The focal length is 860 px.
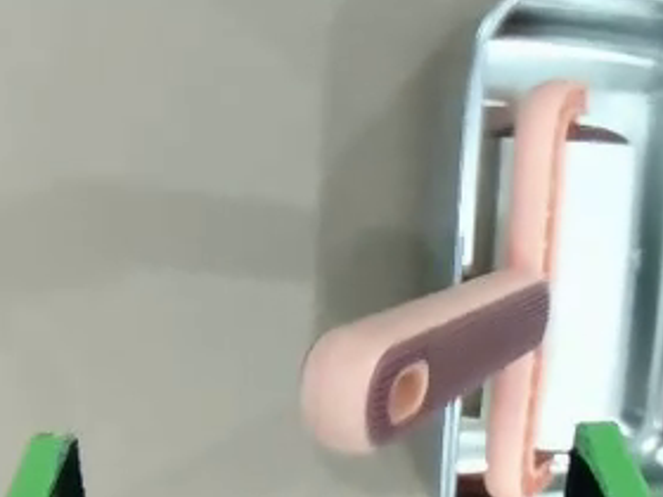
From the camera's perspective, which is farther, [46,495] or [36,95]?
[36,95]

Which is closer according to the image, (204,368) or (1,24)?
(1,24)

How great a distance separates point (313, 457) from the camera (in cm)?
29.1

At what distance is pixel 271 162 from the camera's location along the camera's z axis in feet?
0.897

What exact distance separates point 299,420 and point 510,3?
15.2 centimetres

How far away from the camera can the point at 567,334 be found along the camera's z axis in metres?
0.252

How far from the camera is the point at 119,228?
26.4 cm

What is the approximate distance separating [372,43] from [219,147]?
0.061 m

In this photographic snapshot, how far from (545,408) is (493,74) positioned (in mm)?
113

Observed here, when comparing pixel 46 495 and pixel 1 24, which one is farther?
pixel 1 24

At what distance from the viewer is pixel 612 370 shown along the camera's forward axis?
0.861 ft

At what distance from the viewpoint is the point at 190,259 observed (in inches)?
10.68

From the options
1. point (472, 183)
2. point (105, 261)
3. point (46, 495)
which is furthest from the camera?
point (105, 261)

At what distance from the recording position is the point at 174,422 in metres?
0.277

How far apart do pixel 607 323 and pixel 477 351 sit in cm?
8.1

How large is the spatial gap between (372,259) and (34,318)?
112 mm

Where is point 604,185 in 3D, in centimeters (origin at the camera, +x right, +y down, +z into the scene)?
(8.3, -1.9, 25.2)

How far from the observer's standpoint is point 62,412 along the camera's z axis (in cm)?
26.7

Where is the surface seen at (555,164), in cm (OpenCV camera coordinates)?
(6.3, -2.3, 23.7)

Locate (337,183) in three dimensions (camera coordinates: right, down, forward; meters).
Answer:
(0.002, -0.021, 0.280)

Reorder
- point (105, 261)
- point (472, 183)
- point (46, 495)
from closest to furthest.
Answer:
point (46, 495) → point (472, 183) → point (105, 261)

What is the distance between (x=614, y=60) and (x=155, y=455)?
0.213 m

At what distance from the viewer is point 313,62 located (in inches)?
10.73
